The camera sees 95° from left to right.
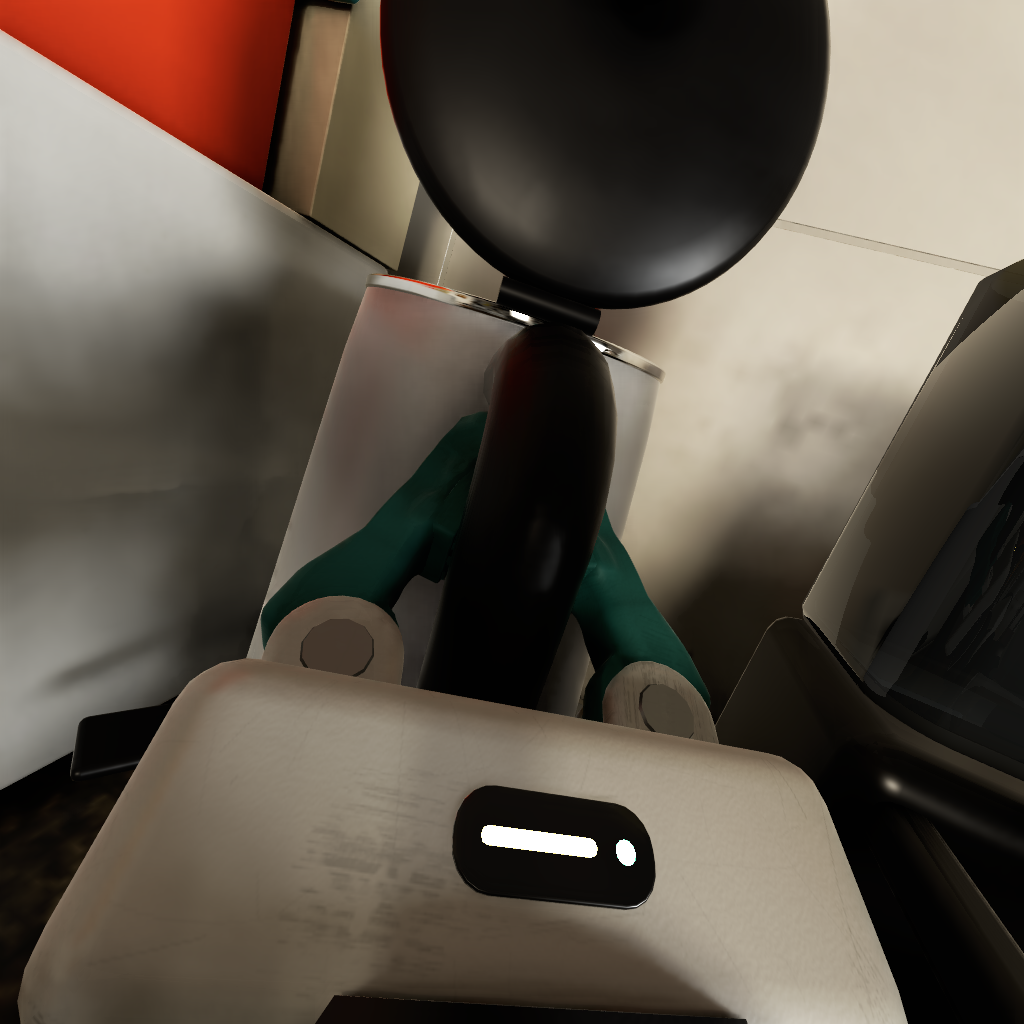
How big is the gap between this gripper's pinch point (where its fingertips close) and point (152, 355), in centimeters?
14.1

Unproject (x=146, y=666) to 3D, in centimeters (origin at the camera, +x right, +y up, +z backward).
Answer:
(-16.9, -7.1, -21.5)

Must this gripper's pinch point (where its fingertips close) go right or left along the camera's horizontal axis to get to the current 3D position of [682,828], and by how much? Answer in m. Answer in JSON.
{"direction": "right", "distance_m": 0.017}

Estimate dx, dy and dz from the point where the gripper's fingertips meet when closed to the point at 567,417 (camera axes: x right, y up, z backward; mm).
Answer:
(9, 0, 48)

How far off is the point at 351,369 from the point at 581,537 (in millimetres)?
114

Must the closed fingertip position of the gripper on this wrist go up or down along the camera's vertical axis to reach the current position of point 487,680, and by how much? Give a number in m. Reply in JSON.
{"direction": "down", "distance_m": 0.043}

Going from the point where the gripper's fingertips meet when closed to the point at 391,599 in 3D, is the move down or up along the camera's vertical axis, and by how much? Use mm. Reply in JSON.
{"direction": "down", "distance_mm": 30}

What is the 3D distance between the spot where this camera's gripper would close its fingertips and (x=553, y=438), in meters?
0.050

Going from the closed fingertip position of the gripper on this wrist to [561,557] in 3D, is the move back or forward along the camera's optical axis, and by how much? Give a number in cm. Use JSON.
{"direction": "back", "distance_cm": 4.9}

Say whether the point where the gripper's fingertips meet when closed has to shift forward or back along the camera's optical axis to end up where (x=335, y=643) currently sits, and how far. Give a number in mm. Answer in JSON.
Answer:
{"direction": "back", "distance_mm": 59}

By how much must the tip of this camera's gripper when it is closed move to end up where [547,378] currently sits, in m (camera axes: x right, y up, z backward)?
(0.006, 0.007, 0.045)

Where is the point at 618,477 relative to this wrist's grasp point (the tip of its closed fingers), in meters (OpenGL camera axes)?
(0.036, -0.003, -0.037)

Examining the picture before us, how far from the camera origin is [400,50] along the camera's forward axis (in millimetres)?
109

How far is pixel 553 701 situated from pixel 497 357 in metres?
0.129

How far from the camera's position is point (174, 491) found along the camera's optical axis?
0.637 feet

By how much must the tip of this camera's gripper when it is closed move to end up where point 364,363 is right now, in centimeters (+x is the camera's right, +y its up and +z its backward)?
(-4.7, 3.2, -2.6)

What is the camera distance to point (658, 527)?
29.8cm

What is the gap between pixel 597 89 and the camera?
0.112 m

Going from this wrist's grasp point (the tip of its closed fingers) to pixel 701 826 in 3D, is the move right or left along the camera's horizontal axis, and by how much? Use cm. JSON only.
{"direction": "right", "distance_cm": 1.9}
